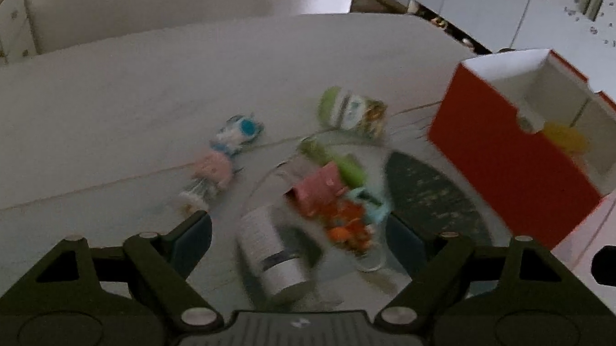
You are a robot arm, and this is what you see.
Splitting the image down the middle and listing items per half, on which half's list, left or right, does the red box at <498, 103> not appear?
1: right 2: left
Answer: 2
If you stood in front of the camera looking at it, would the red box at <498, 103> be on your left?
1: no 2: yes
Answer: 2
